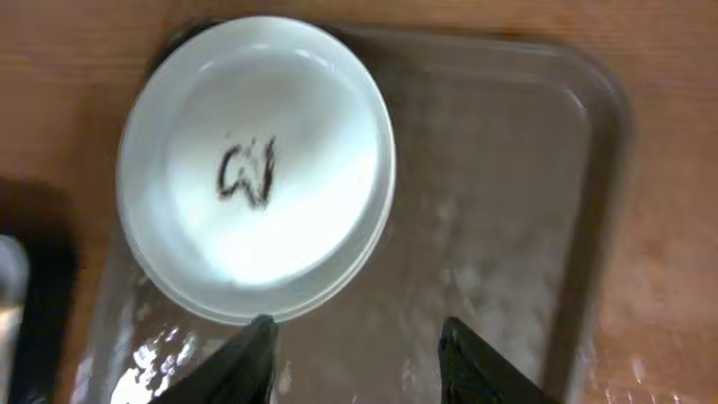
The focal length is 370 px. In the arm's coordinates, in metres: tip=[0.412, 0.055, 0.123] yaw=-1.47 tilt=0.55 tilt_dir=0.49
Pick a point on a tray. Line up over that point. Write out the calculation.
Tray: pixel (507, 107)
Spot straight below the gripper: (405, 274)
Error right in the image ≈ 0.060 m
Error up in the image ≈ 0.100 m
Image right, in the arm's axes = (cos(yaw), sin(yaw)) = (cos(-1.47), sin(-1.47)) = (0.101, -0.995)
Image up, in the arm's axes = (-sin(yaw), cos(yaw)) = (0.995, 0.101)
Move = error right × image right + error up × image up = 0.060 × (0.101, -0.995) + 0.100 × (0.995, 0.101) = (0.106, -0.050) m
Goal = tip + move = (0.412, 0.055) + (0.106, -0.050) = (0.518, 0.005) m
Distance to move = √(0.106² + (-0.050)²) = 0.117 m
Lined up to begin with (within 0.02 m)? 0.117 ≥ 0.02, so no
